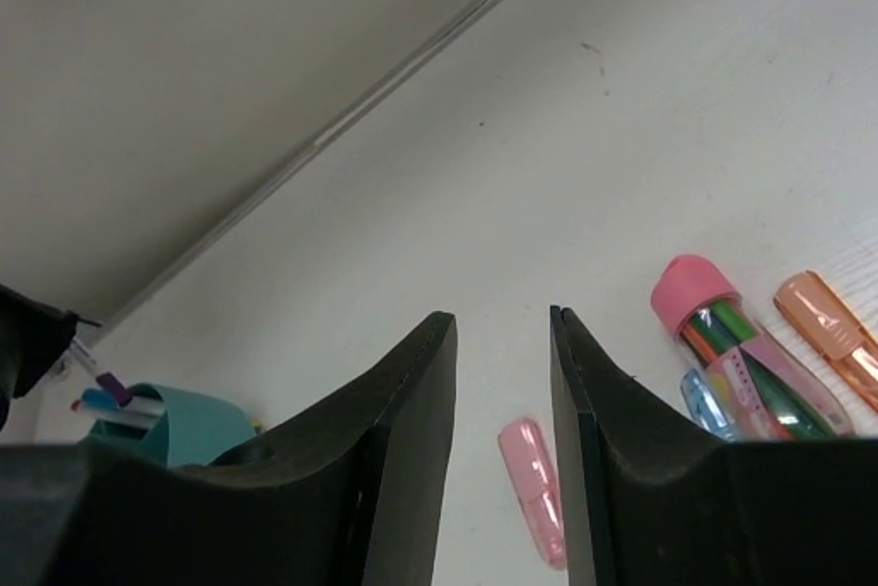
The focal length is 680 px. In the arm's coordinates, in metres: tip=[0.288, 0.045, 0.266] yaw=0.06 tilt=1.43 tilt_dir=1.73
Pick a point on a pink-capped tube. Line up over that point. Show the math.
Pink-capped tube: at (520, 441)
Spot straight below the gripper: (813, 479)
Offset right in the image ≈ -0.165 m
Offset up in the image ≈ 0.040 m
Image right, in the arm's axes = (cos(yaw), sin(yaw)) = (cos(0.06), sin(0.06)) = (0.998, 0.060)
Image up, in the arm's axes = (-sin(yaw), cos(yaw)) = (-0.060, 0.998)
Move = offset right × image right + offset up × image up = -0.165 × (0.998, 0.060) + 0.040 × (-0.060, 0.998) = (-0.167, 0.030) m
Goal = tip + move = (0.288, 0.045) + (-0.167, 0.030) = (0.121, 0.075) m
Distance to move = √((-0.167)² + 0.030²) = 0.170 m
Lined up to begin with (within 0.02 m)? 0.170 ≥ 0.02, so no
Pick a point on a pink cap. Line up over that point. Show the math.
Pink cap: at (690, 282)
Spot straight below the gripper: (813, 479)
Offset right in the image ≈ -0.031 m
Offset up in the image ≈ 0.096 m
Image right, in the arm's axes = (cos(yaw), sin(yaw)) = (cos(0.06), sin(0.06)) = (0.998, 0.060)
Image up, in the arm's axes = (-sin(yaw), cos(yaw)) = (-0.060, 0.998)
Move = offset right × image right + offset up × image up = -0.031 × (0.998, 0.060) + 0.096 × (-0.060, 0.998) = (-0.037, 0.094) m
Goal = tip + move = (0.288, 0.045) + (-0.037, 0.094) = (0.251, 0.139) m
Distance to move = √((-0.037)² + 0.094²) = 0.101 m
Lined up to begin with (within 0.02 m)? 0.101 ≥ 0.02, so no
